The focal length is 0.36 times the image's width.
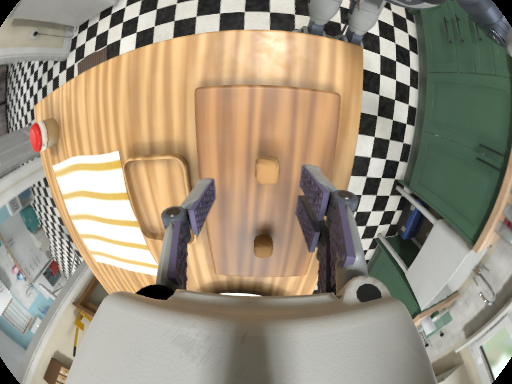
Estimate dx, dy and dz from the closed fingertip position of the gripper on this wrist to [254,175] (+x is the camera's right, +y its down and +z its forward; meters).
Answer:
(-0.002, -0.026, 0.103)

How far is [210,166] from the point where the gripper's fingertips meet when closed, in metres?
0.12

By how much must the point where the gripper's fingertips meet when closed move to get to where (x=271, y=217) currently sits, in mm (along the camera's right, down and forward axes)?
(22, 32, 131)

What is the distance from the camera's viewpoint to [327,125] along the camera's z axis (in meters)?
0.20

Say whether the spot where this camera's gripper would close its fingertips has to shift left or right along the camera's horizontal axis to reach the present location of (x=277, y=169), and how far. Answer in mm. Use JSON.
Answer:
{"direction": "right", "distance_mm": 23}

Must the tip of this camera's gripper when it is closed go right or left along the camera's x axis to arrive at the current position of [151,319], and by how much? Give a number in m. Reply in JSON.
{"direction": "left", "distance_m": 0.023}

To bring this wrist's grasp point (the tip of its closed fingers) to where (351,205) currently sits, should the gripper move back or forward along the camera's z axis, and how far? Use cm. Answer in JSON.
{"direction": "back", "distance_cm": 4.8}

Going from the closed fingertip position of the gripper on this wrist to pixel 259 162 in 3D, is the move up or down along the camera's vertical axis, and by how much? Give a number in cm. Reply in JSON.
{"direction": "up", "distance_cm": 3.8}

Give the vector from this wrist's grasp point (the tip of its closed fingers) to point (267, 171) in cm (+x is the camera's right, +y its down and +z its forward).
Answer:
(1.2, -2.8, 6.9)

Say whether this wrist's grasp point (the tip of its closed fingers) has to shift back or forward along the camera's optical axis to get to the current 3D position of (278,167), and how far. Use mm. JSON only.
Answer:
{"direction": "forward", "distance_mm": 70}

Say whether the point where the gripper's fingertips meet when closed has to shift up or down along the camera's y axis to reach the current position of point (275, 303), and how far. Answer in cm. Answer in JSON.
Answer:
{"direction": "down", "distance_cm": 2.2}

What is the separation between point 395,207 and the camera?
131.5cm

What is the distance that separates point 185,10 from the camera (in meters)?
0.70

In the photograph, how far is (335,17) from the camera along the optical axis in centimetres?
70.8

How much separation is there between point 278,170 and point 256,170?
0.081ft

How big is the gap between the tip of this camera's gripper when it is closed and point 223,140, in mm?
114

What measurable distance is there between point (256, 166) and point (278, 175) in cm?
2.7

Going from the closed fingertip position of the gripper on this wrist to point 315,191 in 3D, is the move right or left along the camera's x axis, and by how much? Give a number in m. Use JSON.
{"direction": "right", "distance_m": 0.035}

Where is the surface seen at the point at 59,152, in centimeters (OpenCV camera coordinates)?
(-42.7, -8.6, 22.6)

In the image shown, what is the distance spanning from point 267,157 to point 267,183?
30 millimetres
